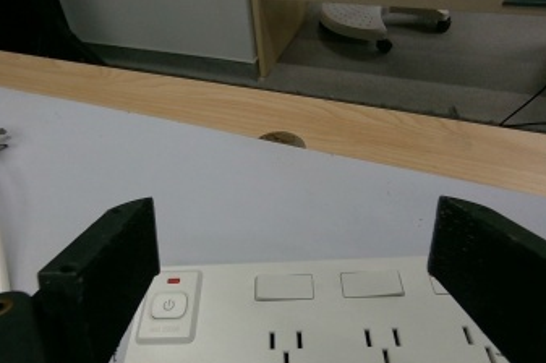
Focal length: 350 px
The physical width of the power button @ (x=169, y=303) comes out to 18 mm.
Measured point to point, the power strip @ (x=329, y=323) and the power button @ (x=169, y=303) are 80 mm apart.
